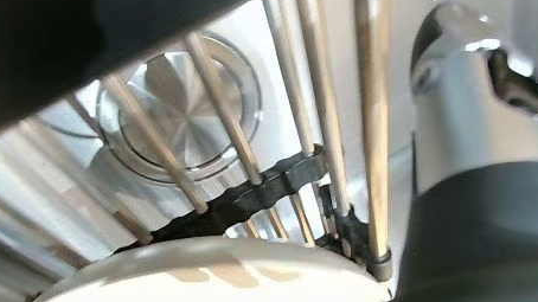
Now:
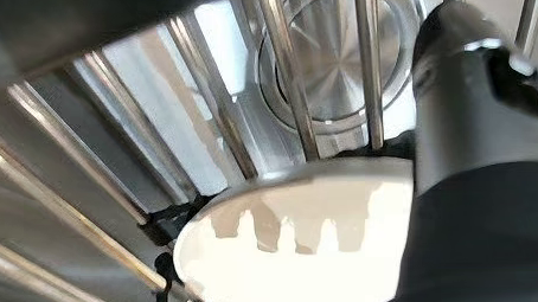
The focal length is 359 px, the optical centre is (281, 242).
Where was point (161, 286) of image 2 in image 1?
out of view
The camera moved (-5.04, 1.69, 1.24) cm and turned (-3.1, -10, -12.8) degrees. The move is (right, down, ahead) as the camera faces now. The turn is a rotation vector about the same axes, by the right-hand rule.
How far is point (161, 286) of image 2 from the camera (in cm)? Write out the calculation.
Same point in image 1: out of view, so can't triangulate
Depth ≈ 19.2 cm
